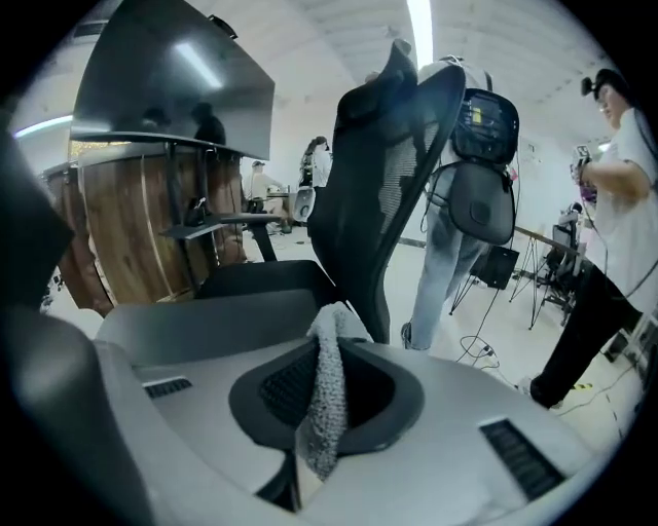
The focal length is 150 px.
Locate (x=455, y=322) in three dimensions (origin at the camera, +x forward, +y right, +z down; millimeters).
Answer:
(935, 942, 452)

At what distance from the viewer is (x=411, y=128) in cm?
20.6

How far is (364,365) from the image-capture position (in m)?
0.073

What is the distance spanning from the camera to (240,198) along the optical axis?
1012 millimetres

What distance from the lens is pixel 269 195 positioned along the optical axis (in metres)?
2.710

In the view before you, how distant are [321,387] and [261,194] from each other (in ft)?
9.667

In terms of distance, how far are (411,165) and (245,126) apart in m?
1.102

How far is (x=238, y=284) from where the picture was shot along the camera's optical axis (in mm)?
486

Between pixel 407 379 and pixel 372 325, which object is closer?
pixel 407 379

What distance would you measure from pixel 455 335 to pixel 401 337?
414mm

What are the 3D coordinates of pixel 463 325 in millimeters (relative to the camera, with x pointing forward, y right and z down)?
(896, 984, 469)

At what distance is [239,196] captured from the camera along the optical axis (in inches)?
39.39

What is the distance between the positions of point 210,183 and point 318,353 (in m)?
1.139

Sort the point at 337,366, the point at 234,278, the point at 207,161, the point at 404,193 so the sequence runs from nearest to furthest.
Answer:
the point at 337,366 → the point at 404,193 → the point at 234,278 → the point at 207,161

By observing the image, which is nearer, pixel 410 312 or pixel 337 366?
pixel 337 366

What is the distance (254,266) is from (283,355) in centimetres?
59.6

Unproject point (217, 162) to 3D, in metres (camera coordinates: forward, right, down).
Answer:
(0.762, -0.719, -0.633)

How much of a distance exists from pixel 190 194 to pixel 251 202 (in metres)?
1.826

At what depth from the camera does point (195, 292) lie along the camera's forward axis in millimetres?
731

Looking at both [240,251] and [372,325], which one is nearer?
[372,325]

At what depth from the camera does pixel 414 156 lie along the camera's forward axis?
0.208 metres

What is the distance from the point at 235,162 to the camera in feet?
2.923

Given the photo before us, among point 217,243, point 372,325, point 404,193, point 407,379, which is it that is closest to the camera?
point 407,379
